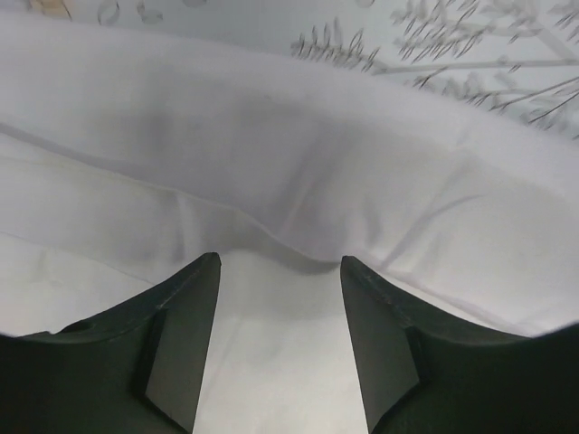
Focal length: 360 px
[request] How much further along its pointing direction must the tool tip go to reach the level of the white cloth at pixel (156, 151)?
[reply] About 0.035 m.
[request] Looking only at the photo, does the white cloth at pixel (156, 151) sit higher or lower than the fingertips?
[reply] Higher.
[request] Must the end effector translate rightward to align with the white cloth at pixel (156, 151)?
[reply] No.
